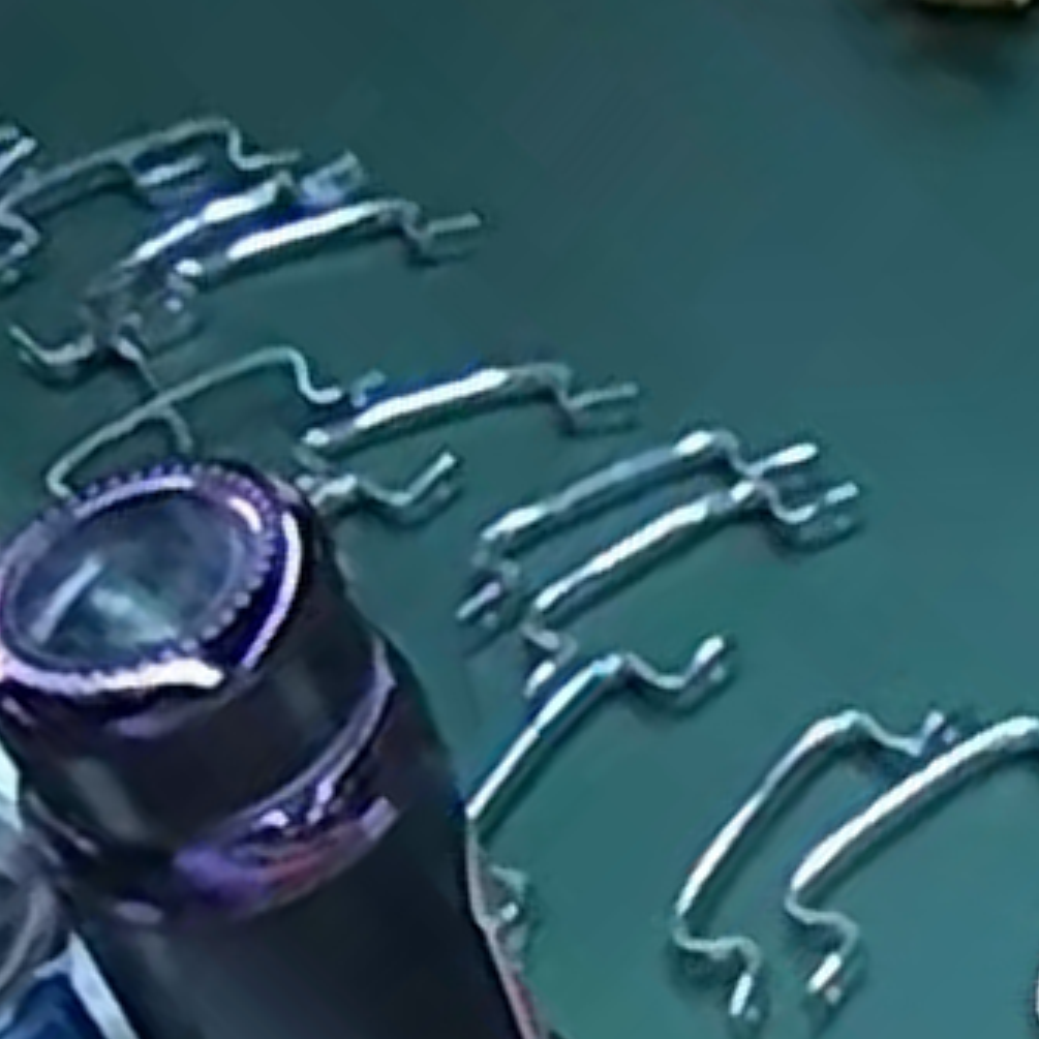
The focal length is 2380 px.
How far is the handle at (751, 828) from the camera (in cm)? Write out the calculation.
Edge pixels: (939, 712), (733, 1038)
Real span: about 10.8 cm
Span in pixels = sqrt((939 - 733)^2 + (1038 - 712)^2) = 386 px
Depth = focal length * real span / span in pixels = 2380 * 10.8 / 386 = 66.6 cm
